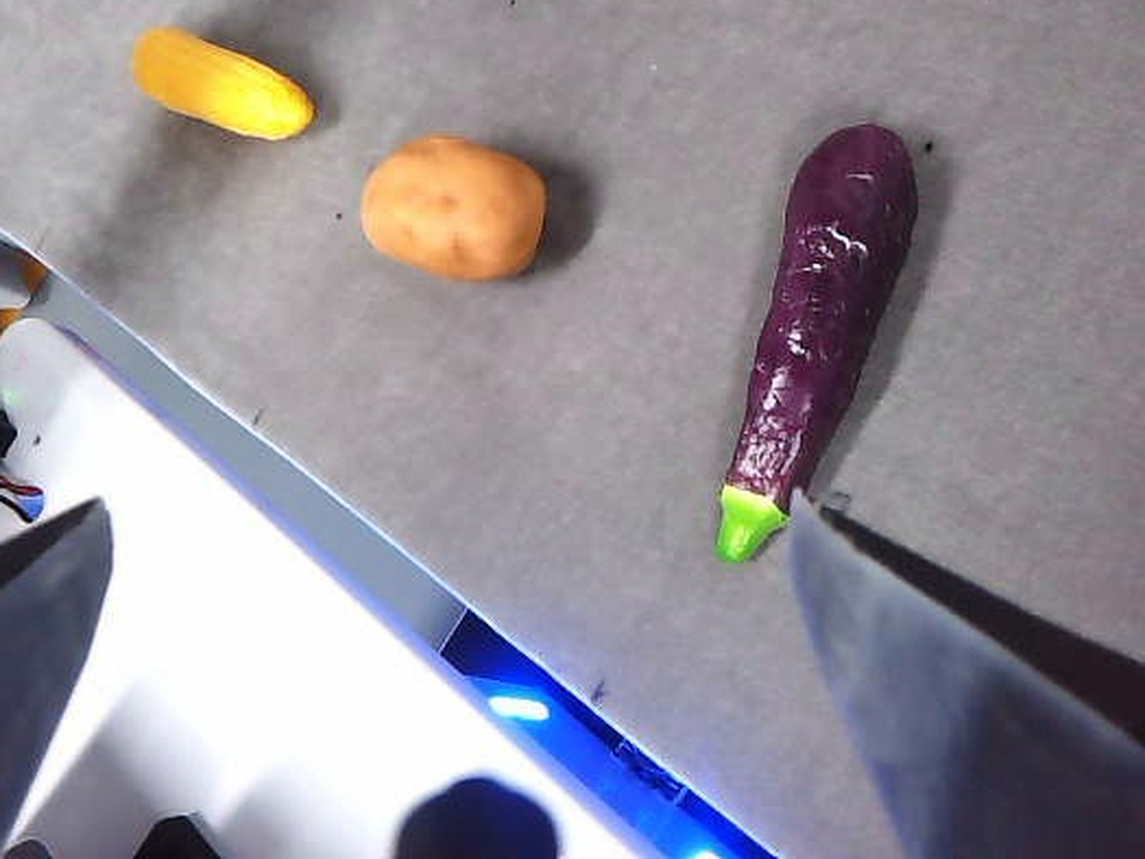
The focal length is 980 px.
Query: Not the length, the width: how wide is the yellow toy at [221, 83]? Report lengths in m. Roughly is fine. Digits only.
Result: 0.04
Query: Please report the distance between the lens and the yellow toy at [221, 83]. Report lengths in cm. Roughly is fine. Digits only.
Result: 53
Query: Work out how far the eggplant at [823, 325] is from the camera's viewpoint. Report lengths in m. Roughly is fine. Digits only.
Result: 0.35
